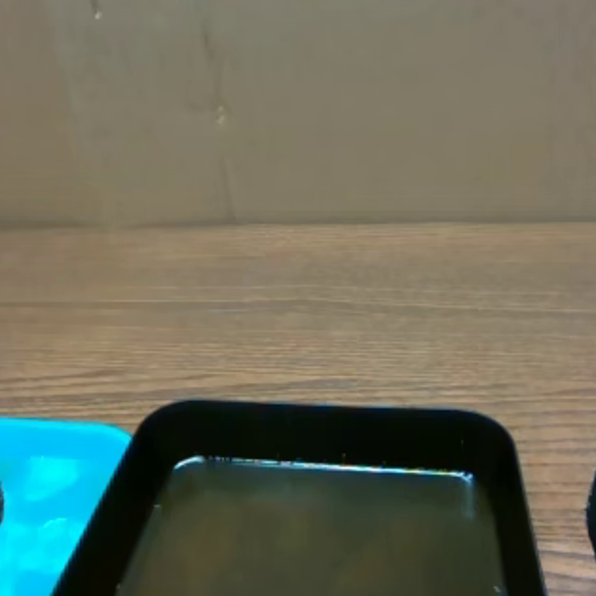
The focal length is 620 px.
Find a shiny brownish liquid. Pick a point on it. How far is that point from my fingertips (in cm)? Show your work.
Where the fingertips would meet: pixel (289, 478), depth ≈ 9.5 cm
Shiny brownish liquid: pixel (264, 528), depth ≈ 30.4 cm
Forward = object depth - fingertip depth = 30.4 - 9.5 = 20.9 cm
Right of the fingertips ≈ -1.3 cm
Down from the fingertips ≈ 10.2 cm
Straight-line distance = √(forward² + right² + down²) = √(20.9² + (-1.3)² + 10.2²) = 23.3 cm
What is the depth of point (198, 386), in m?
0.420
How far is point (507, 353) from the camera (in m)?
0.422
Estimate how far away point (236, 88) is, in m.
0.593
